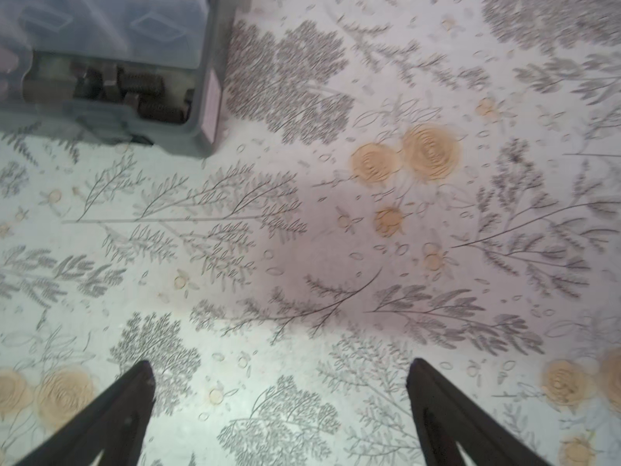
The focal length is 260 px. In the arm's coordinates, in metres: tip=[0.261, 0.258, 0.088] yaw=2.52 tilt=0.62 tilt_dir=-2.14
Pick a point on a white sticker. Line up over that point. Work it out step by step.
White sticker: pixel (209, 123)
Where the gripper would land: (283, 327)
Error right in the image ~ -0.042 m
Error up in the image ~ 0.116 m
Image right, in the arm's axes = (cos(yaw), sin(yaw)) = (cos(2.52), sin(2.52)) = (-0.813, 0.582)
Image up, in the arm's axes = (-sin(yaw), cos(yaw)) = (-0.582, -0.813)
Move = error right * image right + error up * image up = -0.042 * (-0.813, 0.582) + 0.116 * (-0.582, -0.813) = (-0.033, -0.119) m
New position = tip + move = (0.261, 0.258) + (-0.033, -0.119) = (0.228, 0.139) m
Distance to move = sqrt((-0.033)**2 + (-0.119)**2) = 0.123 m
Lined up already (within 0.02 m)? 0.123 >= 0.02, so no
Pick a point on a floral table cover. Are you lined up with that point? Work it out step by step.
Floral table cover: pixel (418, 206)
Where the gripper would land: (283, 327)
Error right in the image ~ 0.093 m
Error up in the image ~ 0.074 m
Image right, in the arm's axes = (cos(yaw), sin(yaw)) = (cos(2.52), sin(2.52)) = (-0.813, 0.582)
Image up, in the arm's axes = (-sin(yaw), cos(yaw)) = (-0.582, -0.813)
Move = error right * image right + error up * image up = 0.093 * (-0.813, 0.582) + 0.074 * (-0.582, -0.813) = (-0.119, -0.006) m
New position = tip + move = (0.261, 0.258) + (-0.119, -0.006) = (0.142, 0.252) m
Distance to move = sqrt((-0.119)**2 + (-0.006)**2) = 0.119 m
Lined up (within 0.02 m)? 0.119 >= 0.02, so no
